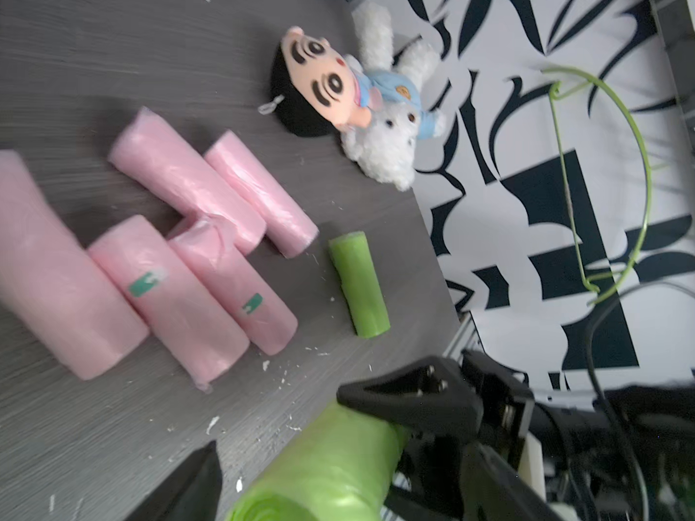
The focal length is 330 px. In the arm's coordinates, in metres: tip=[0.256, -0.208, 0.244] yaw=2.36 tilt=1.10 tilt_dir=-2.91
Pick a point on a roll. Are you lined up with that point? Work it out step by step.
Roll: pixel (313, 499)
Spot straight below the gripper: (111, 442)
Gap right in the picture ≈ 0.015 m
Gap up in the picture ≈ -0.012 m
Picture right, in the arm's axes = (cos(yaw), sin(yaw)) = (cos(2.36), sin(2.36)) = (-0.710, 0.704)
Picture up, in the arm's axes = (-sin(yaw), cos(yaw)) = (-0.704, -0.710)
Move = gap right × picture right + gap up × picture up = 0.015 × (-0.710, 0.704) + (-0.012) × (-0.704, -0.710) = (-0.002, 0.019) m
New position = tip + move = (0.256, -0.208) + (-0.002, 0.019) = (0.254, -0.189) m
Length of the move = √((-0.002)² + 0.019²) = 0.019 m
Lined up (within 0.02 m)? 0.019 < 0.02, so yes
